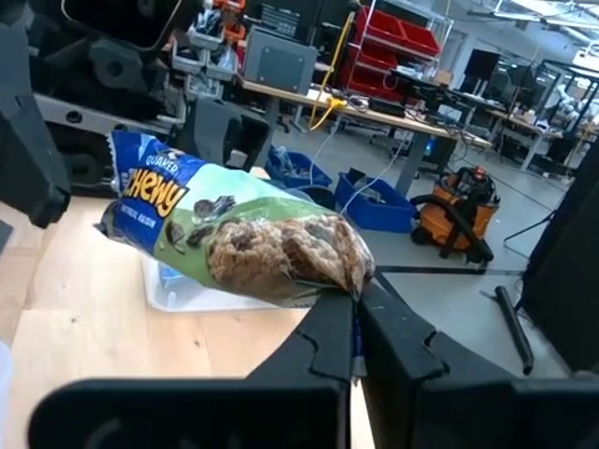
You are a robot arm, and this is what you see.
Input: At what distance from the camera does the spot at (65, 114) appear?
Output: approx. 177 millimeters
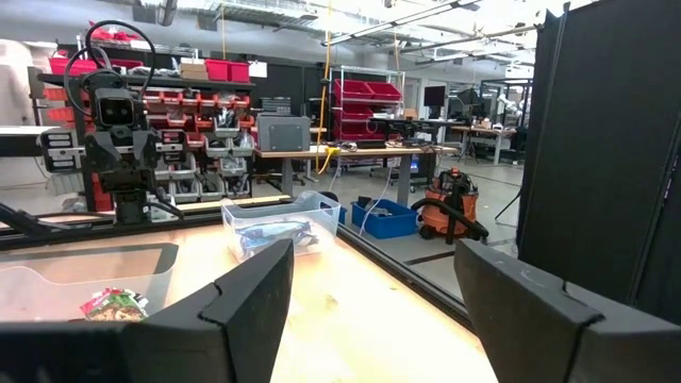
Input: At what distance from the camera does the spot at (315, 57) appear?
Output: approx. 5271 millimeters
